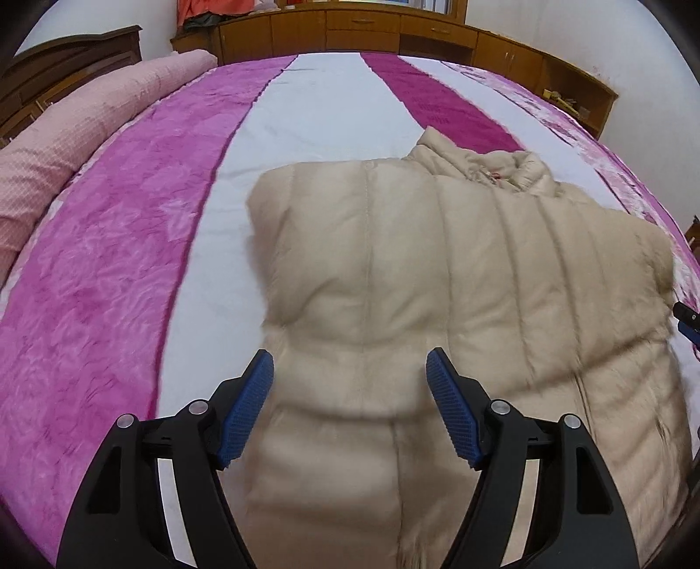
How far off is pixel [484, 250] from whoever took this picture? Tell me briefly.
The z-distance from the camera to pixel [484, 250] is 14.8 centimeters.

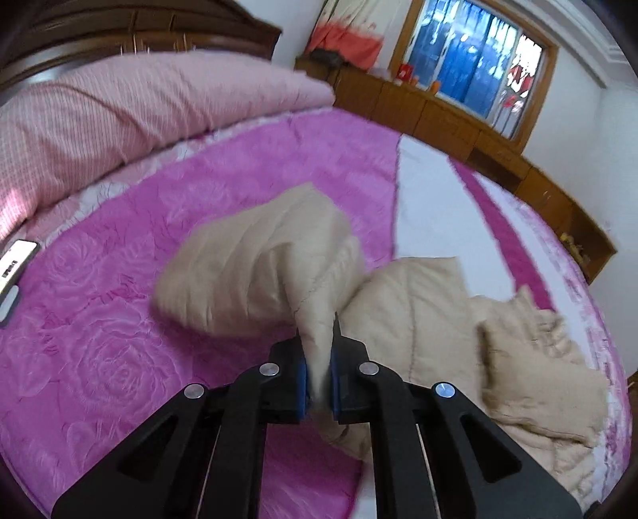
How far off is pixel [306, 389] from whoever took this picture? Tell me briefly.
The z-distance from the camera to pixel [306, 389] is 7.9 centimeters.

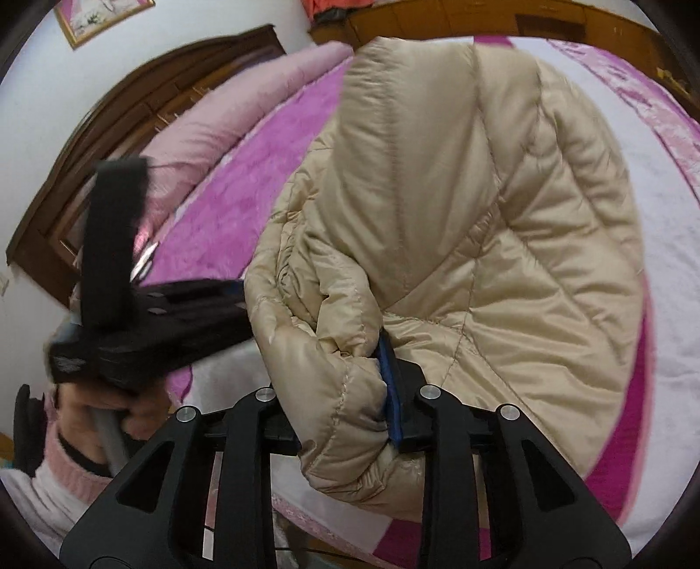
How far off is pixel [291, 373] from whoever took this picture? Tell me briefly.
The z-distance from the camera to pixel [291, 373] is 7.5 centimeters.

